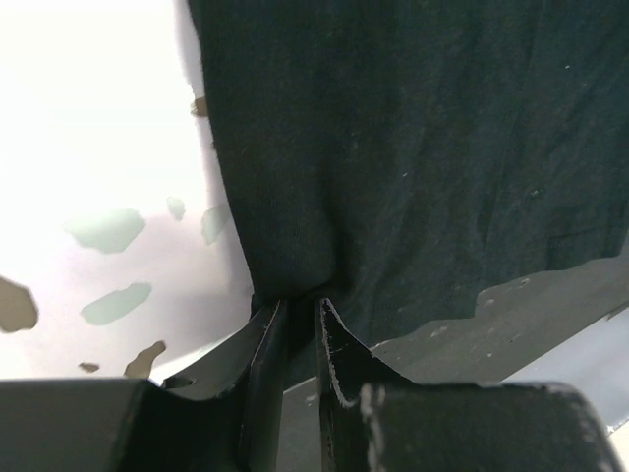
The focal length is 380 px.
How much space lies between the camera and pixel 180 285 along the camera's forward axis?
12.6cm

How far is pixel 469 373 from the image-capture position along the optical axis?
25.6 centimetres

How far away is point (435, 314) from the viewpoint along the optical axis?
7.53 inches

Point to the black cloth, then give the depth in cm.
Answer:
(413, 147), 13.8 cm

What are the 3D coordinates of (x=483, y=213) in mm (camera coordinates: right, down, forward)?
(74, -12, 174)

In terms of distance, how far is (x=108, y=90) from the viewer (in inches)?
3.55

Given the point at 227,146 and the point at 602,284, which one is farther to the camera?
the point at 602,284

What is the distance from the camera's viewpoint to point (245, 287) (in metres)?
0.14

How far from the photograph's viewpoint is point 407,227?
158 millimetres

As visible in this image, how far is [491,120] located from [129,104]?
12.9cm

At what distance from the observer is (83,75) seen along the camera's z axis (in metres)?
0.09

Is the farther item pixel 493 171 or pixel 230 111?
pixel 493 171

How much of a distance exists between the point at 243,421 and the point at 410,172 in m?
0.11

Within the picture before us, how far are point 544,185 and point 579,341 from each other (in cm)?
21.8

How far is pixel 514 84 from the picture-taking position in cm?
14.8

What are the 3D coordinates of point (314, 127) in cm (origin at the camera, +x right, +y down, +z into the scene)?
(-0.2, -3.5, 12.0)

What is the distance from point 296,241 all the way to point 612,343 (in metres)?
0.41

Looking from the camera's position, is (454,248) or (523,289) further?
(523,289)
